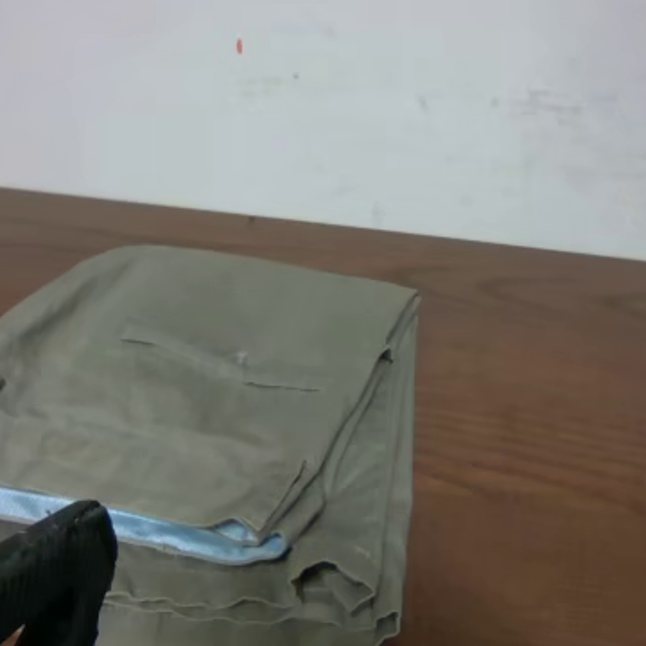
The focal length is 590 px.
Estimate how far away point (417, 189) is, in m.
0.579
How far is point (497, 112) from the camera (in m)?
0.534
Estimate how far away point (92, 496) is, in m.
0.256
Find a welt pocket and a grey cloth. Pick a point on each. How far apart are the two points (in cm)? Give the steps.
Welt pocket: pixel (228, 366), depth ≈ 35.0 cm
Grey cloth: pixel (183, 392), depth ≈ 32.4 cm
Difference across the image ≈ 2.2 cm
Depth difference = 35.0 - 32.4 = 2.6 cm
Distance = √(difference across the image² + depth difference²) = √(2.2² + 2.6²) = 3.4 cm
